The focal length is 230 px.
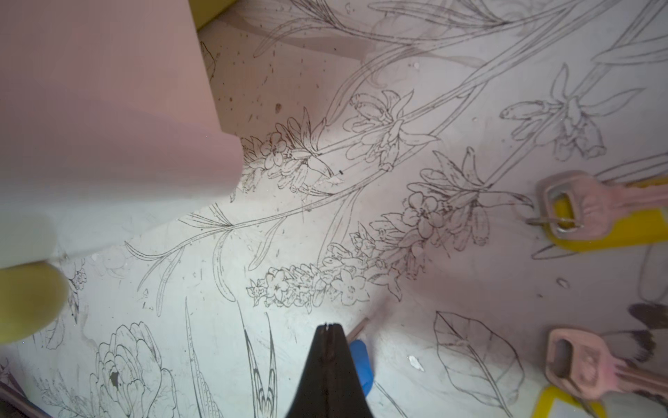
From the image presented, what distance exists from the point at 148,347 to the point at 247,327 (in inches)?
4.57

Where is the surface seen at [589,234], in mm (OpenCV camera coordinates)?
(107, 11, 96)

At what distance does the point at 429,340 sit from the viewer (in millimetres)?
122

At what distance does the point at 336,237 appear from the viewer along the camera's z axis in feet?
0.46

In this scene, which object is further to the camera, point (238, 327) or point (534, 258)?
point (238, 327)

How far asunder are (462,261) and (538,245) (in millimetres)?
31

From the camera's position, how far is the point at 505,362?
0.11 metres

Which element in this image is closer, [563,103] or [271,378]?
[563,103]

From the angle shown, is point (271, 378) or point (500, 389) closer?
point (500, 389)

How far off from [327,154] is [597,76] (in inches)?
4.91

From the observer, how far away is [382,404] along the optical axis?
5.14 inches

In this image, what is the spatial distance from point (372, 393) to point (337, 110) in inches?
6.06

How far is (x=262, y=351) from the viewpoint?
16.1 cm

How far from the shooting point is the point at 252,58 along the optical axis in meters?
0.17

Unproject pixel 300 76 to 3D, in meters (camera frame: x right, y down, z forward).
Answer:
(-0.018, -0.078, 0.152)

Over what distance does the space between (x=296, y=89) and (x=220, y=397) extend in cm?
21.3

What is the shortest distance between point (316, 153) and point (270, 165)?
0.115 feet

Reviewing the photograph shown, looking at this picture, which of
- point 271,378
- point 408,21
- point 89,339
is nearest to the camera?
point 408,21

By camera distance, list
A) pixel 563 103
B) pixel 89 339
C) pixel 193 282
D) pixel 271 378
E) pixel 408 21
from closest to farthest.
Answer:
pixel 563 103 < pixel 408 21 < pixel 271 378 < pixel 193 282 < pixel 89 339

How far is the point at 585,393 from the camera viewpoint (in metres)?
0.10

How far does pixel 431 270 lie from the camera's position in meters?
0.12

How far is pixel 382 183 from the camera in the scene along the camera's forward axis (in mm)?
132

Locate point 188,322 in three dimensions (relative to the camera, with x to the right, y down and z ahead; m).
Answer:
(-0.113, 0.087, 0.188)
